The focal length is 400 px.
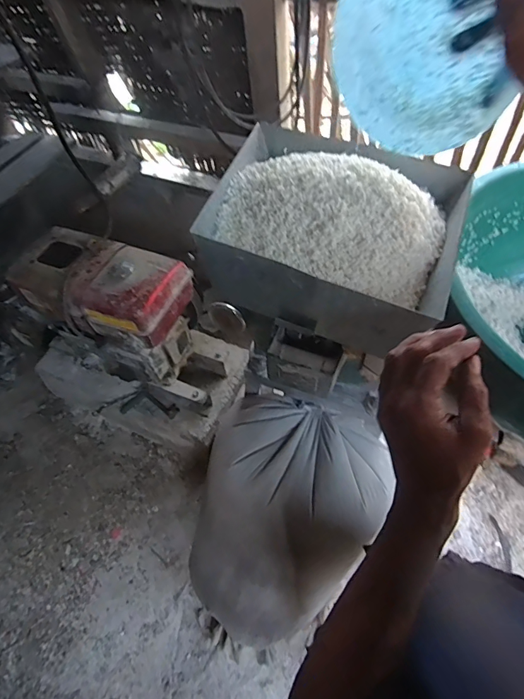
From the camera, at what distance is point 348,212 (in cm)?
44.3

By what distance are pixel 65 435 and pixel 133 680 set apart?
814mm

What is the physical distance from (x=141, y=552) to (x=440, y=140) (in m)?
1.384

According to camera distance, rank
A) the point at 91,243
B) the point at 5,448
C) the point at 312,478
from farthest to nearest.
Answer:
1. the point at 5,448
2. the point at 91,243
3. the point at 312,478

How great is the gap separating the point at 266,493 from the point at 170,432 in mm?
590

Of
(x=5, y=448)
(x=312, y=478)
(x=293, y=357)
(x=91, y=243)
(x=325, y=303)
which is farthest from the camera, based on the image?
(x=5, y=448)

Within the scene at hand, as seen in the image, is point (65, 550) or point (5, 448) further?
point (5, 448)

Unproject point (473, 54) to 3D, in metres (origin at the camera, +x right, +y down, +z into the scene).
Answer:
(0.181, -0.252, 0.345)

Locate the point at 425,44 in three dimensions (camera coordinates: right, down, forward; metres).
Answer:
(0.146, -0.271, 0.360)

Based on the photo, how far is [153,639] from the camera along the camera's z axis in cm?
120.4

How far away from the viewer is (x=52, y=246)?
1.114 meters

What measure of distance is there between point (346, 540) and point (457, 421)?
636 millimetres

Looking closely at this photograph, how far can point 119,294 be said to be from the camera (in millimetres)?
1002

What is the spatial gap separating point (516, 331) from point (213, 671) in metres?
1.208

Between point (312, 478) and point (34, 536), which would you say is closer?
point (312, 478)

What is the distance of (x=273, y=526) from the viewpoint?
894 millimetres

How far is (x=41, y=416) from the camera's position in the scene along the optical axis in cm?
157.9

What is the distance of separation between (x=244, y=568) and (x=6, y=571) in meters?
0.887

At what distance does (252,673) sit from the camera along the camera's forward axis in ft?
3.743

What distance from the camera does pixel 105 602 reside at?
1.246 m

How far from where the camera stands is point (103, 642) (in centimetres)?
119.4

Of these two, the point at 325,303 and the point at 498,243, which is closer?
the point at 325,303

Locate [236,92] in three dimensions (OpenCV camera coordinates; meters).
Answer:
(-0.077, -0.777, 1.223)
